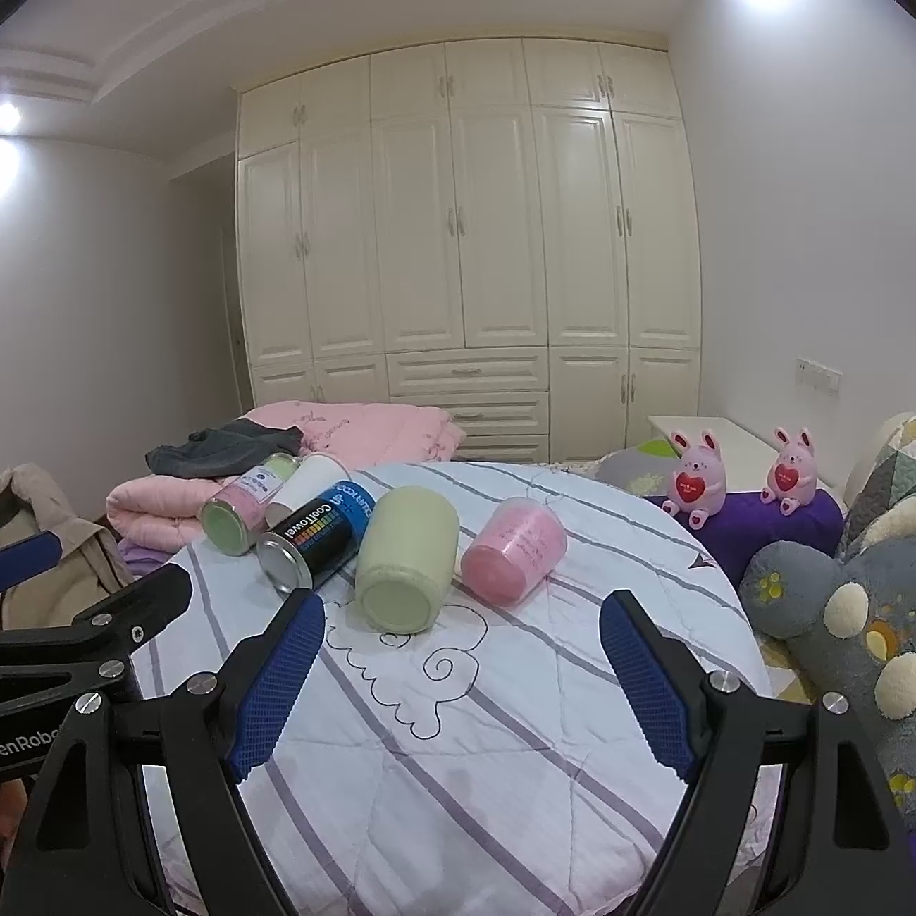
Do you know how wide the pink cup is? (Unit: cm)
The pink cup is approximately 6 centimeters in width.
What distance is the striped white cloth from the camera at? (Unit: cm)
The striped white cloth sits 19 centimeters from the camera.
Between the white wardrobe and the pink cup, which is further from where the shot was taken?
For the pink cup versus the white wardrobe, the deeper object is the white wardrobe.
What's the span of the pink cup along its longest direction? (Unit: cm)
Along its longest axis, the pink cup measures 9 centimeters.
